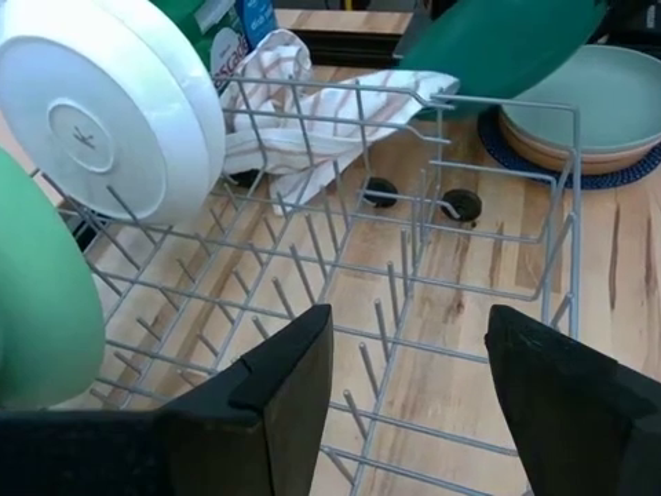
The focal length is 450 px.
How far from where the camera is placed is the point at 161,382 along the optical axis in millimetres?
429

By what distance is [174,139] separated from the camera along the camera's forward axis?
0.35 metres

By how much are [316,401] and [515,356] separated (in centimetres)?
4.0

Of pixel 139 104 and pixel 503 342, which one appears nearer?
pixel 503 342

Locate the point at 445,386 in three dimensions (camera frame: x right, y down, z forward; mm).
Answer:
(101, 121, 382)

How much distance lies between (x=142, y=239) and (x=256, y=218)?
0.14 metres

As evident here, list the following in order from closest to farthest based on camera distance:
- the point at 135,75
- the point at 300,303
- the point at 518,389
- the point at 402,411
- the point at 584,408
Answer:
the point at 584,408
the point at 518,389
the point at 135,75
the point at 402,411
the point at 300,303

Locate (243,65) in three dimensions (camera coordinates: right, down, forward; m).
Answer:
(-0.107, -0.226, 0.560)

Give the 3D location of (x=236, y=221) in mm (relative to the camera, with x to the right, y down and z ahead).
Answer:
(-101, -29, 492)

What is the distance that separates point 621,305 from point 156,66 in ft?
1.45

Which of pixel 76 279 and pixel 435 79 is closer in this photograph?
pixel 76 279

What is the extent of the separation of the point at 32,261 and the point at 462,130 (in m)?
0.50

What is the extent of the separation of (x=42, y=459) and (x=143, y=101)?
332 mm

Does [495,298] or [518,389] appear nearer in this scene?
[518,389]

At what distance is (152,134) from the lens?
339 millimetres

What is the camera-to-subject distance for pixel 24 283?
9.55 inches

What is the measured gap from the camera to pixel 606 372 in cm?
6.7

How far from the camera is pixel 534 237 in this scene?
459 millimetres

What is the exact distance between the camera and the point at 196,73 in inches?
13.38

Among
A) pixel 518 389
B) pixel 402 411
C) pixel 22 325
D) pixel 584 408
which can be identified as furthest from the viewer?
pixel 402 411

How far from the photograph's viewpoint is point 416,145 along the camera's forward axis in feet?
1.87

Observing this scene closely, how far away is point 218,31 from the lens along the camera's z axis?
1.716 feet

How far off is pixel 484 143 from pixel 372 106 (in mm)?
162
